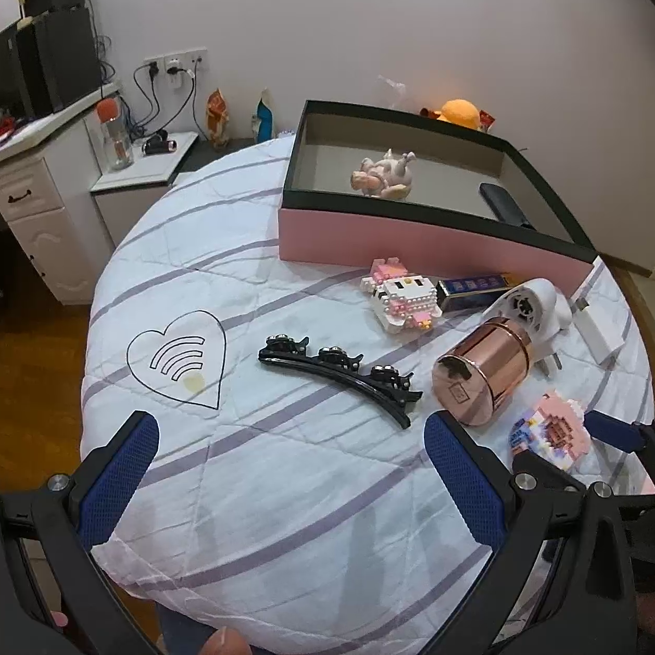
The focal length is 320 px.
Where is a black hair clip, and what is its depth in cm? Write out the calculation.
Location: (384, 386)
Endpoints: (271, 337), (411, 402)
Size in pixels = √((411 − 271)² + (402 − 337)²) = 154 px
Physical size ≈ 8.7 cm
Distance from the camera = focal length × physical size / size in pixels = 320 × 8.7 / 154 = 18.1 cm
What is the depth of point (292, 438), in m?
0.16
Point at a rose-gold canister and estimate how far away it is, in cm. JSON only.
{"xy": [474, 378], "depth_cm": 14.3}
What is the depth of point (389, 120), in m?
0.33
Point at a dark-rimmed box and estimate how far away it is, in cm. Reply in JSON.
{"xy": [445, 230], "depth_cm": 19.7}
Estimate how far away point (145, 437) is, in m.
0.10
